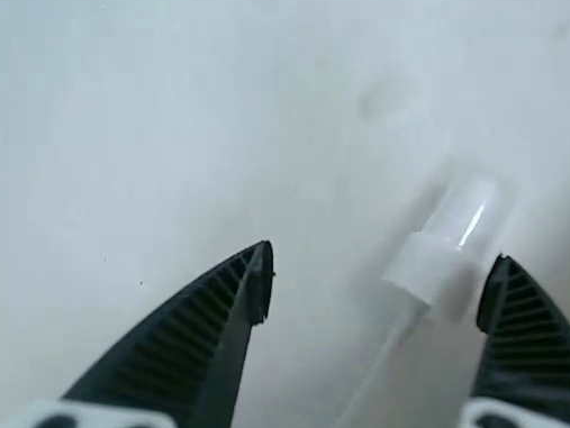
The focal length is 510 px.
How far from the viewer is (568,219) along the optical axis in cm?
15.8

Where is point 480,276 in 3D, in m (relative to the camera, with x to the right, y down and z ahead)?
(0.061, 0.020, 0.158)

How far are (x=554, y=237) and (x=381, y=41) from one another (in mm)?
103

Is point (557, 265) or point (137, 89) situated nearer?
point (557, 265)

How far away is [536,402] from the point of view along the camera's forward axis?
82mm

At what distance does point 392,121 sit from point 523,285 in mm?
94

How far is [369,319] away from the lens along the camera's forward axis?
0.563 ft

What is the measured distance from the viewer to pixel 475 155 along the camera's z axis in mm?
175

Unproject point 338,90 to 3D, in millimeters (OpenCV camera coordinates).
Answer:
(22, -51, 206)

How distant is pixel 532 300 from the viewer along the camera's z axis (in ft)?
0.347

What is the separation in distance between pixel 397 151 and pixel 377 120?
1.6 cm

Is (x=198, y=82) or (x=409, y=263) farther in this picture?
(x=198, y=82)

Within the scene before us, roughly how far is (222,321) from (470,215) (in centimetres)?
9.6

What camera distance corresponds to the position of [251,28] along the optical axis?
23.5cm

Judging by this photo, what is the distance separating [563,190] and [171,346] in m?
0.133

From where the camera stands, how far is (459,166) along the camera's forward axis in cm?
17.6

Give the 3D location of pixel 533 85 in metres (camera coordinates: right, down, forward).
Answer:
(0.089, -0.046, 0.177)

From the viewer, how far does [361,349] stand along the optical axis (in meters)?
0.169

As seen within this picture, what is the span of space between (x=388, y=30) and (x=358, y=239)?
90mm

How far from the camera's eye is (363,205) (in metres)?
0.185

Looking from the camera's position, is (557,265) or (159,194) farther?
(159,194)
